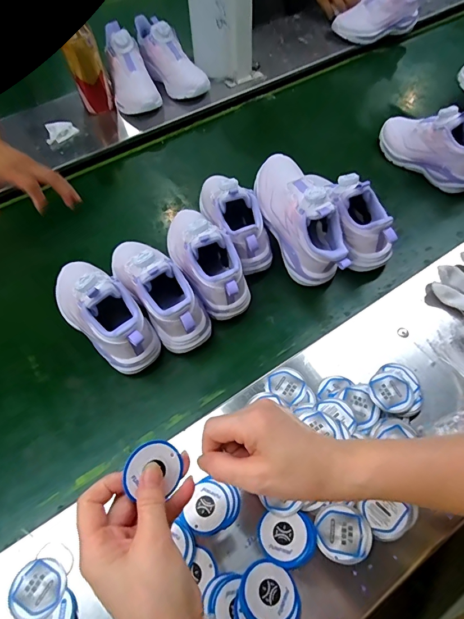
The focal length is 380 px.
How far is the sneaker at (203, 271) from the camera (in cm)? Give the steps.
Edge pixels: (177, 213), (244, 312)
True span across the line of sight: about 17.3 cm
Span in the image = sqrt((244 - 177)^2 + (312 - 213)^2) = 120 px
Depth = focal length * true span / span in the image = 380 * 17.3 / 120 = 54.8 cm
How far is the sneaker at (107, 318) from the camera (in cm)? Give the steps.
Edge pixels: (60, 270), (154, 362)
True span across the line of sight: about 17.5 cm
Span in the image = sqrt((154 - 60)^2 + (362 - 270)^2) = 132 px
Depth = focal length * true span / span in the image = 380 * 17.5 / 132 = 50.4 cm
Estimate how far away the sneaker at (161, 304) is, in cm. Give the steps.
Edge pixels: (124, 242), (199, 346)
True span across the line of sight: about 17.6 cm
Span in the image = sqrt((199 - 124)^2 + (346 - 242)^2) = 128 px
Depth = focal length * true span / span in the image = 380 * 17.6 / 128 = 52.3 cm
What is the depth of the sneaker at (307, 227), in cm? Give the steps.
Edge pixels: (272, 154), (330, 280)
True span across the line of sight: about 19.9 cm
Span in the image = sqrt((330 - 272)^2 + (280 - 154)^2) = 139 px
Depth = focal length * true span / span in the image = 380 * 19.9 / 139 = 54.4 cm
